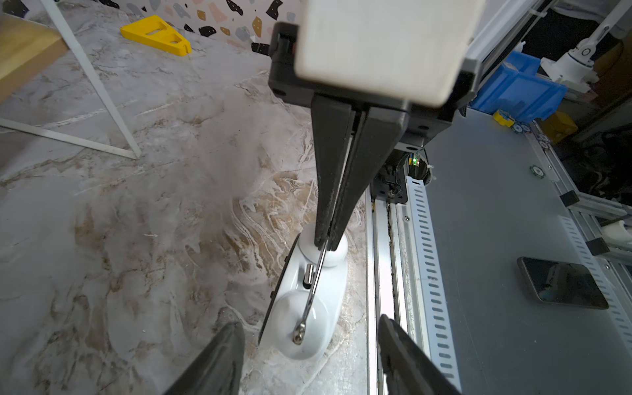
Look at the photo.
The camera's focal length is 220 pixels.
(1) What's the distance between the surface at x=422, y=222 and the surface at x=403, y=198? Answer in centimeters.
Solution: 5.2 cm
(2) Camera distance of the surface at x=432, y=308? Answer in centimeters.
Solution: 33.0 cm
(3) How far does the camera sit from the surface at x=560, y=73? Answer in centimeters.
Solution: 81.5 cm
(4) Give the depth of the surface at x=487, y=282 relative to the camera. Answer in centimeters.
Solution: 37.5 cm
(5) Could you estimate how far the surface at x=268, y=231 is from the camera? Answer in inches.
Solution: 13.1 in
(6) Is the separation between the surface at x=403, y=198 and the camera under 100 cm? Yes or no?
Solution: Yes
